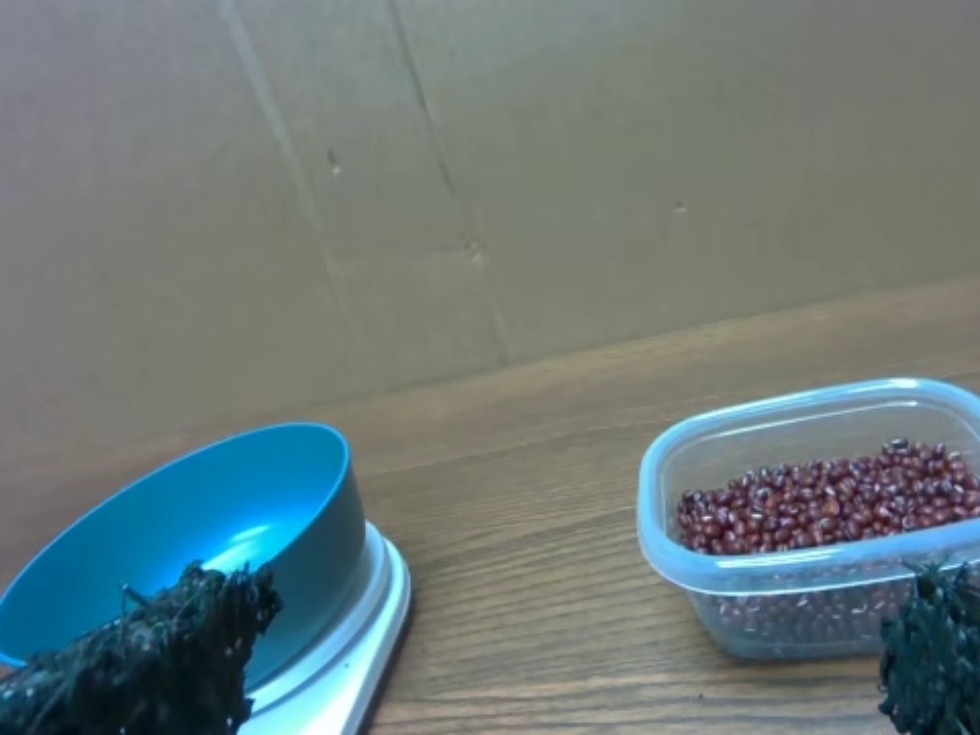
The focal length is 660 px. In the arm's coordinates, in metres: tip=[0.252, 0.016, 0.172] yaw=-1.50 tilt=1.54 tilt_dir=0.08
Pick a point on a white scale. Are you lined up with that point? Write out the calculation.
White scale: pixel (313, 697)
Spot straight below the gripper: below the image
Error right in the image ≈ -0.174 m
Error up in the image ≈ 0.137 m
Image right, in the arm's axes = (cos(yaw), sin(yaw)) = (cos(-1.50), sin(-1.50)) = (0.071, -0.997)
Image up, in the arm's axes = (-sin(yaw), cos(yaw)) = (0.997, 0.071)
Move = error right · image right + error up · image up = -0.174 · (0.071, -0.997) + 0.137 · (0.997, 0.071) = (0.124, 0.183) m
Goal = tip + move = (0.252, 0.016) + (0.124, 0.183) = (0.376, 0.199) m
Distance to move = √(0.124² + 0.183²) = 0.221 m
Lined up (within 0.02 m)? 0.221 ≥ 0.02, so no
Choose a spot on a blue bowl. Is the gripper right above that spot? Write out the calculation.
Blue bowl: pixel (254, 501)
Spot straight below the gripper: below the image
Error right in the image ≈ -0.242 m
Error up in the image ≈ 0.253 m
Image right, in the arm's axes = (cos(yaw), sin(yaw)) = (cos(-1.50), sin(-1.50)) = (0.071, -0.997)
Image up, in the arm's axes = (-sin(yaw), cos(yaw)) = (0.997, 0.071)
Move = error right · image right + error up · image up = -0.242 · (0.071, -0.997) + 0.253 · (0.997, 0.071) = (0.235, 0.259) m
Goal = tip + move = (0.252, 0.016) + (0.235, 0.259) = (0.487, 0.275) m
Distance to move = √(0.235² + 0.259²) = 0.350 m
Lined up (within 0.02 m)? 0.350 ≥ 0.02, so no
